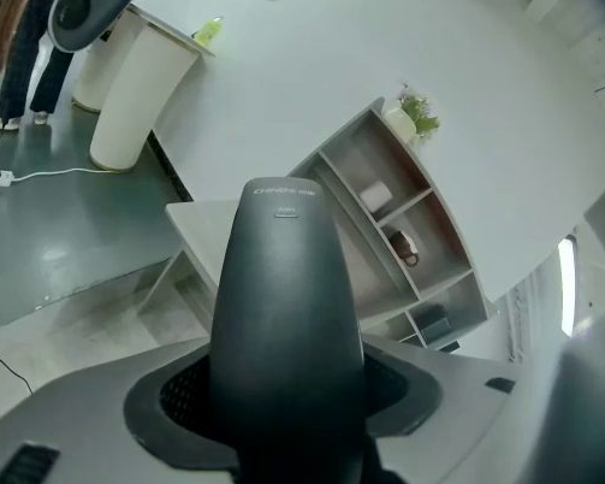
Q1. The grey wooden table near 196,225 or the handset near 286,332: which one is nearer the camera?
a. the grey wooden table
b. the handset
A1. b

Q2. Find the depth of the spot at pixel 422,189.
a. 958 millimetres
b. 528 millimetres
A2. b

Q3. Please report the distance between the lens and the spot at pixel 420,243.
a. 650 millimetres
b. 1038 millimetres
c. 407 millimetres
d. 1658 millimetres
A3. a

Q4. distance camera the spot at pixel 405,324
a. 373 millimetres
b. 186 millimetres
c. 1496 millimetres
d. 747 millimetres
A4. d

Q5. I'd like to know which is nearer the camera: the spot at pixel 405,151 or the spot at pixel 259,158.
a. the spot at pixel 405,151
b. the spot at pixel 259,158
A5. a

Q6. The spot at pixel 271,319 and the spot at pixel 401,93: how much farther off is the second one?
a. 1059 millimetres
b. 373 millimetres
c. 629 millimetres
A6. b

